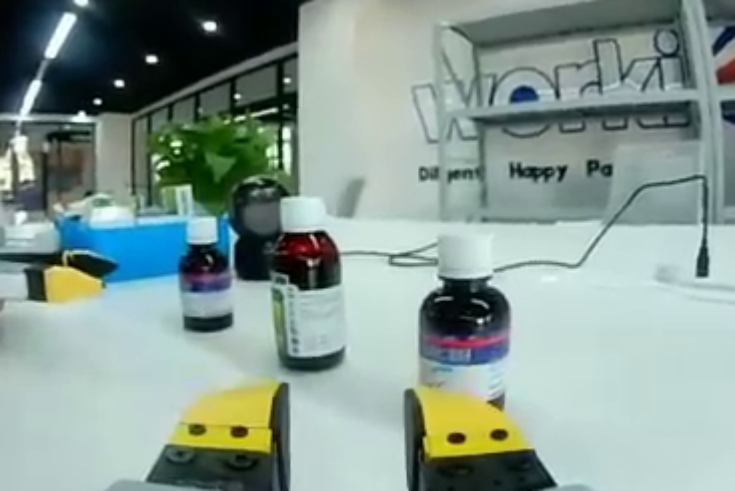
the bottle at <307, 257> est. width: 43 mm
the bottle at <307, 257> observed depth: 264 mm
